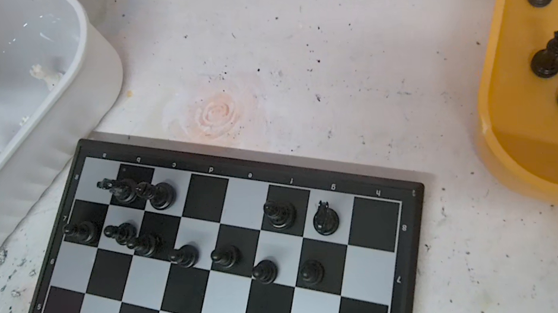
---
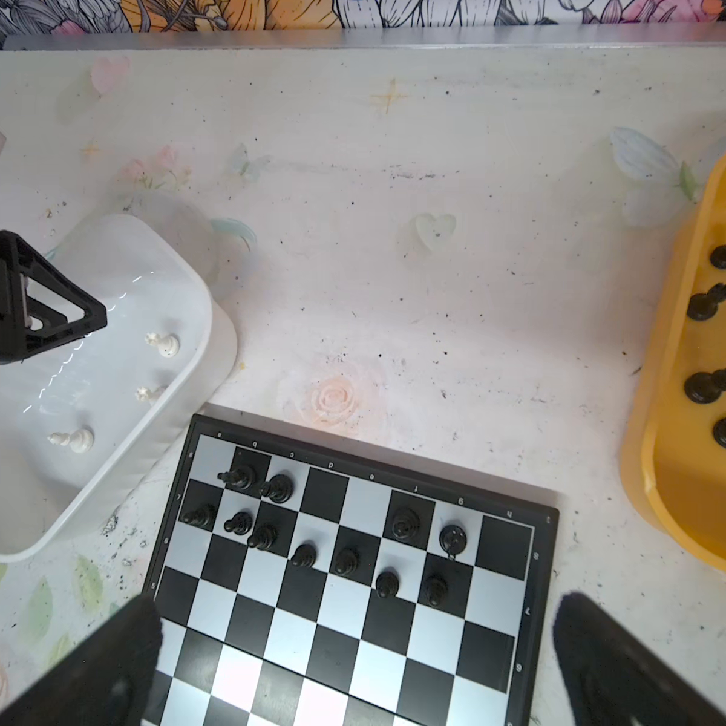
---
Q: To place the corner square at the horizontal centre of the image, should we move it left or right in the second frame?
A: Left.
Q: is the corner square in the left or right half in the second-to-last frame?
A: Right.
